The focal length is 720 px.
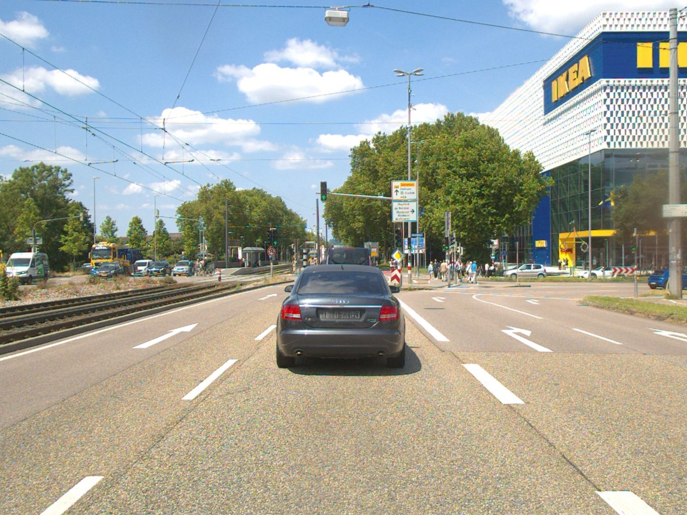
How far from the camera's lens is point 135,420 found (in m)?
6.82

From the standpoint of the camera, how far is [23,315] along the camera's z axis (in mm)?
22348

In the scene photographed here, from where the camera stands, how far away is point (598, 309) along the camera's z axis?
23.6 m

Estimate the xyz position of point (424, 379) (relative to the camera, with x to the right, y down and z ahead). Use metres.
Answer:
(1.05, 1.51, 9.28)

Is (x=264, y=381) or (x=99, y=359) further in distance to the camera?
(x=99, y=359)

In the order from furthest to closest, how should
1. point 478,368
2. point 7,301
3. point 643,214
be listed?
point 643,214 → point 7,301 → point 478,368

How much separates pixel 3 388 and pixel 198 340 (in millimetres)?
5140

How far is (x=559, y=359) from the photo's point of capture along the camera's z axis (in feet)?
36.6

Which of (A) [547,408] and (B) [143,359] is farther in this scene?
(B) [143,359]

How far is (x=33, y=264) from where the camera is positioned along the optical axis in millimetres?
59601

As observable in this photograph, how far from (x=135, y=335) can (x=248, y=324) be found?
3079 millimetres

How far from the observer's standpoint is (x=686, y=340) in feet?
46.5

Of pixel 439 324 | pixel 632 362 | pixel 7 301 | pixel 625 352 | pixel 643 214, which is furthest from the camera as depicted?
pixel 643 214

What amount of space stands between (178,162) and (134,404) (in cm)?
2340

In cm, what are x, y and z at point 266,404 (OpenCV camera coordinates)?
(-81, 147, 755)

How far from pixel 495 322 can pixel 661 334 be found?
391cm

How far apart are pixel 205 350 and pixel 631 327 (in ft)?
33.0

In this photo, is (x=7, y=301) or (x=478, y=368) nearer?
(x=478, y=368)

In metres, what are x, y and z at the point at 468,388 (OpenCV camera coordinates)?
(1.49, 1.49, 8.52)

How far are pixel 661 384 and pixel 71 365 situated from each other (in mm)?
8006

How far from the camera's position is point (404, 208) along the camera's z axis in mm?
44130

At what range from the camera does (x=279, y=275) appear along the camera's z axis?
165 ft

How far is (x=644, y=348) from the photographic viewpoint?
1278cm
